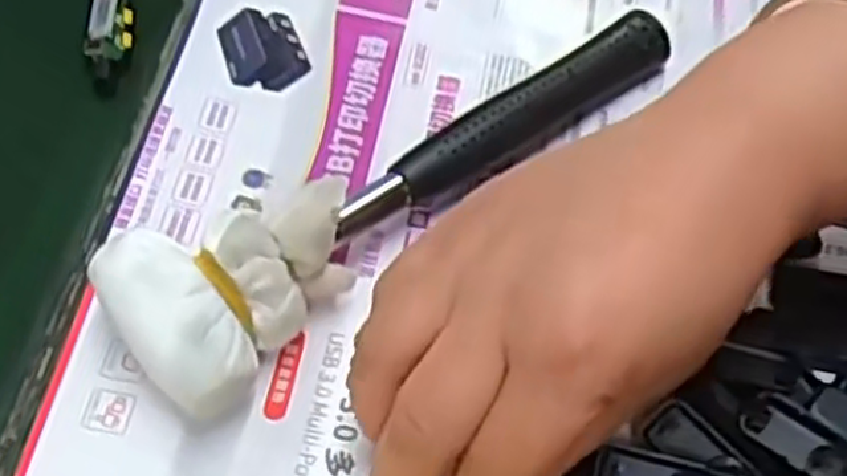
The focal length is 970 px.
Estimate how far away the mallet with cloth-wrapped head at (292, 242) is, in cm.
33.9
